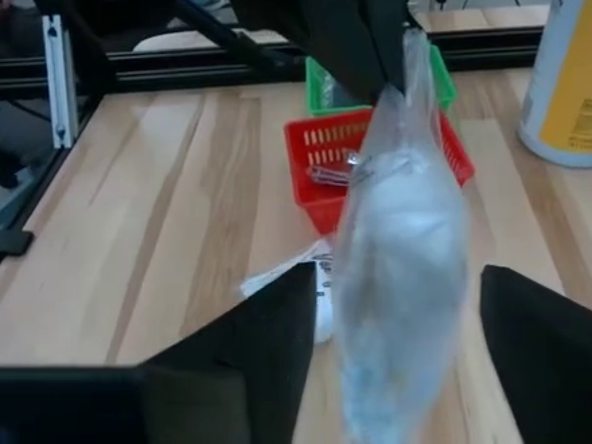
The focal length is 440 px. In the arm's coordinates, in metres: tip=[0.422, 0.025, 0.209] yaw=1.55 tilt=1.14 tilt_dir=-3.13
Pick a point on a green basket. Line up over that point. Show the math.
Green basket: at (312, 100)
Spot straight below the gripper: (398, 278)
Error right in the image ≈ -0.066 m
Error up in the image ≈ 0.331 m
Image right, in the arm's axes = (cos(yaw), sin(yaw)) = (cos(1.55), sin(1.55)) = (0.021, 1.000)
Image up, in the arm's axes = (-sin(yaw), cos(yaw)) = (-1.000, 0.021)
Move = error right * image right + error up * image up = -0.066 * (0.021, 1.000) + 0.331 * (-1.000, 0.021) = (-0.332, -0.059) m
New position = tip + move = (0.422, 0.025) + (-0.332, -0.059) = (0.090, -0.034) m
Length of the move = sqrt((-0.332)^2 + (-0.059)^2) = 0.337 m
Lined up to begin with (within 0.02 m)? 0.337 >= 0.02, so no
